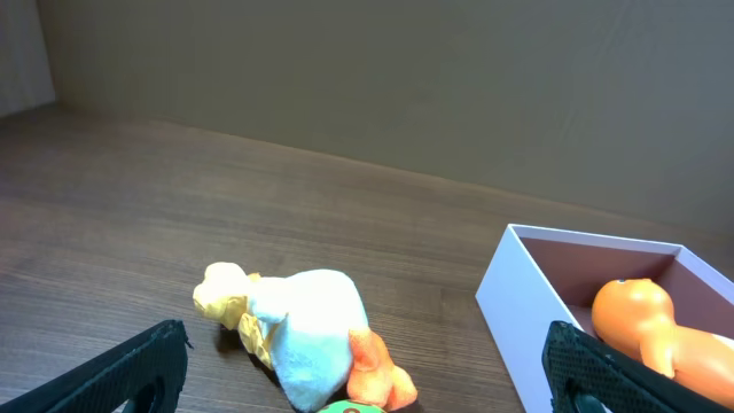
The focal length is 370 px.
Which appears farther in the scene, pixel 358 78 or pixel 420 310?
pixel 358 78

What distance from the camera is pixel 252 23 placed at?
0.54 m

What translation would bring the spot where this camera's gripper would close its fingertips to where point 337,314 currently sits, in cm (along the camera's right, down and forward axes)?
(-1.9, 3.6, 14.8)

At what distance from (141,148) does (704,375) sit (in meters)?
0.66

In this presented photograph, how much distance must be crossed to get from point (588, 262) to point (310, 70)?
0.45m

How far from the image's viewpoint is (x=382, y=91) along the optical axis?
22.56 inches

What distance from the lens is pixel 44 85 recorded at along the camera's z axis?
59.8 cm

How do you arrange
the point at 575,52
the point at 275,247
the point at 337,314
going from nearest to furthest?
1. the point at 337,314
2. the point at 275,247
3. the point at 575,52

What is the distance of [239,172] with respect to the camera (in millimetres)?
520

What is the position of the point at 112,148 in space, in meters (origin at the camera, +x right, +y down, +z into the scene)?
(-0.357, -0.083, 0.516)

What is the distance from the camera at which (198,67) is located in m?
0.58

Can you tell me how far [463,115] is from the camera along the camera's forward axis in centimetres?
58.1

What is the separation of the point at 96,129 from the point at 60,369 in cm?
43.9

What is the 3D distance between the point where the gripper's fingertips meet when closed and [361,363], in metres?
0.16

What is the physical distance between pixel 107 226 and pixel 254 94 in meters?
0.31

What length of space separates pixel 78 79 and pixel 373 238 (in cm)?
56.4

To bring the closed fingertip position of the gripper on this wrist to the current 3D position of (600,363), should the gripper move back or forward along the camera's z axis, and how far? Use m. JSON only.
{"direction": "back", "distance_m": 0.022}

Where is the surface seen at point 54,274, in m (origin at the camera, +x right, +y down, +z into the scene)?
(-0.265, 0.056, 0.311)

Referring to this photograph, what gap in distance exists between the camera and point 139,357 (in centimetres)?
7.6

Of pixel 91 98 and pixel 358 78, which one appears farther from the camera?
pixel 91 98

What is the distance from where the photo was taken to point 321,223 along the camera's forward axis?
451 mm

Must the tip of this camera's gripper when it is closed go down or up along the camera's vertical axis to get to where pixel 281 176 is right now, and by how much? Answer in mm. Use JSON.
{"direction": "up", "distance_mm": 79}

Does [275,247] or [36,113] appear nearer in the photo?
[275,247]

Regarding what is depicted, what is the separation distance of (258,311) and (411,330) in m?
0.15

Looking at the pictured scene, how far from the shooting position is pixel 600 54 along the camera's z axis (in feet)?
1.71

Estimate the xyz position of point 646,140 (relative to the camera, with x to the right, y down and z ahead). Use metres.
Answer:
(0.435, -0.105, 0.576)

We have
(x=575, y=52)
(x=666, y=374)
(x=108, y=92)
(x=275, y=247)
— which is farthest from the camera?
(x=108, y=92)
